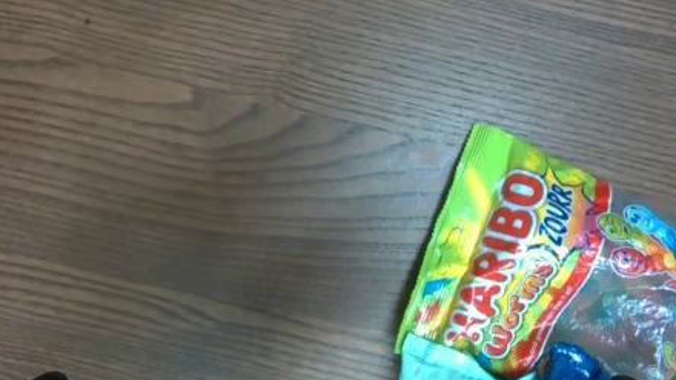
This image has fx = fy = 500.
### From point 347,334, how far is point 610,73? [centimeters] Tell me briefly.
distance from point 347,334 to point 610,73 is roughly 22.4 cm

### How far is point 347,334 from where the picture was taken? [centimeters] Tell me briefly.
The estimated depth of point 347,334 from the camera is 30.6 cm.

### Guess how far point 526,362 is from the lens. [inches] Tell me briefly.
From where the picture was taken, point 526,362 is about 11.3 in away.

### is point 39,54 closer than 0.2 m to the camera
no

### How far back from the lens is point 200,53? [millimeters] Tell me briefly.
Point 200,53 sits 301 mm from the camera.

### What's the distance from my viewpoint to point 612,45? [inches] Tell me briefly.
The distance from the camera to point 612,45 is 12.0 in.

